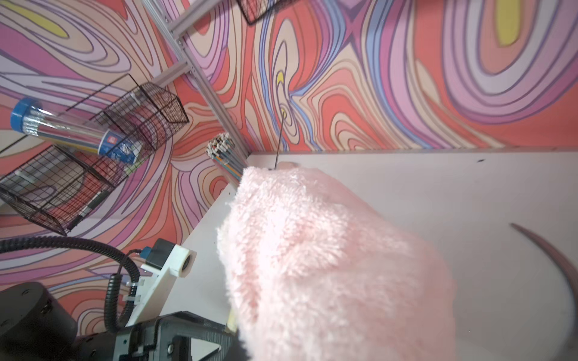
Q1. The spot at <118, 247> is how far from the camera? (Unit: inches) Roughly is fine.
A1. 23

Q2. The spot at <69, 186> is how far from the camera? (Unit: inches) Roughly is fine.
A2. 19

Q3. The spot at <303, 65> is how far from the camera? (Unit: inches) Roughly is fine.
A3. 21

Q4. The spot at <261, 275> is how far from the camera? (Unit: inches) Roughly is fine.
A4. 3

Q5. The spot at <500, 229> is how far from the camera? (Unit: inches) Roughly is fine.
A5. 13

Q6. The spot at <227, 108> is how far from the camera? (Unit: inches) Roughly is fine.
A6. 31

